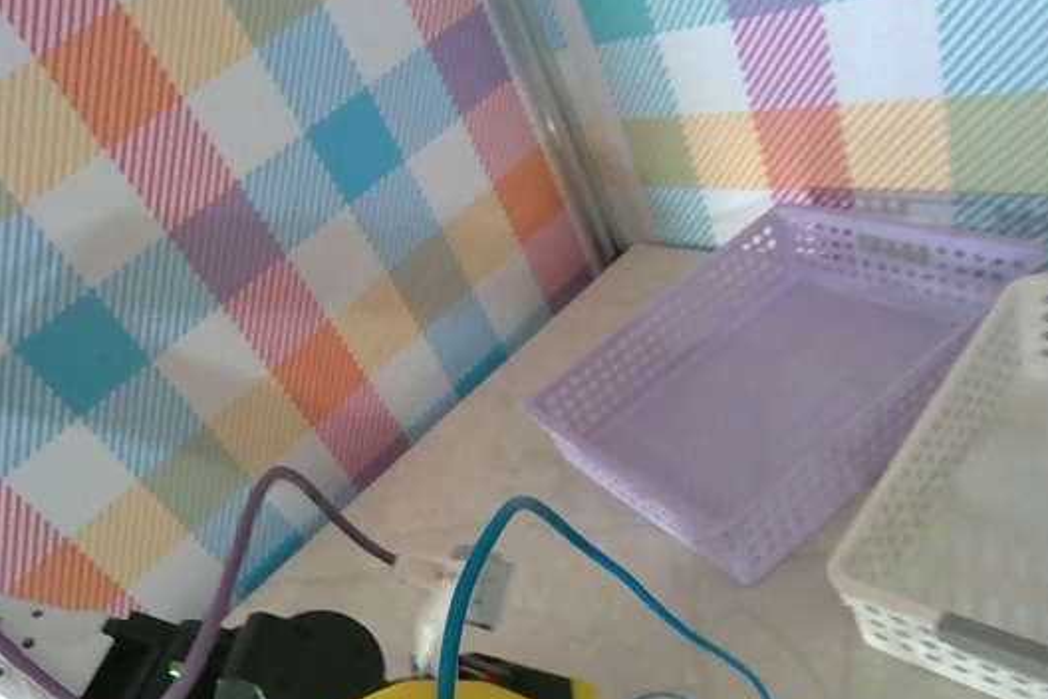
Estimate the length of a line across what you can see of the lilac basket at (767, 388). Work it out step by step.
Actual size ~ 33.8 cm
Opposite edges: (629, 503), (946, 229)
Size in the image = sqrt((946 - 629)**2 + (503 - 229)**2) = 419 px
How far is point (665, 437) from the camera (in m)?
0.72
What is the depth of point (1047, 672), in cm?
37.3
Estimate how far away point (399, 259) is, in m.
0.89
